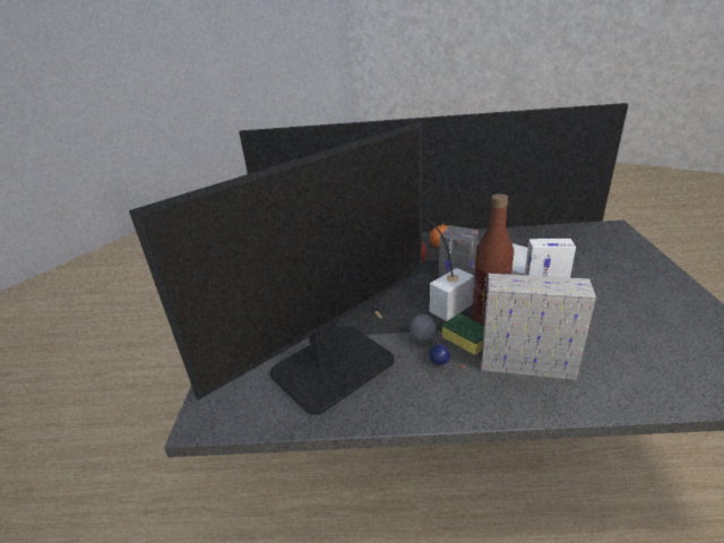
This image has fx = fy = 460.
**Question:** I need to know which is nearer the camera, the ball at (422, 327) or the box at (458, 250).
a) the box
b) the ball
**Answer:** b

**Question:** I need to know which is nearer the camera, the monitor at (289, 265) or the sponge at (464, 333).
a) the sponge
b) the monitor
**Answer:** b

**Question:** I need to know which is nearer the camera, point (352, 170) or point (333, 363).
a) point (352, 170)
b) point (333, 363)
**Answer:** a

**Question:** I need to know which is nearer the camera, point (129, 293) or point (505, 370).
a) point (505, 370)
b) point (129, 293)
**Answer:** a

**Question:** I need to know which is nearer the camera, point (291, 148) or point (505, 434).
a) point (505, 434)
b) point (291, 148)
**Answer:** a

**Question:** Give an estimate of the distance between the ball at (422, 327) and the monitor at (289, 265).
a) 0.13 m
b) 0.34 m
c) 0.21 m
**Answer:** b

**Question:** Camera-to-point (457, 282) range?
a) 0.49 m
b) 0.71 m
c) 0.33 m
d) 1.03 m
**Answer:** d

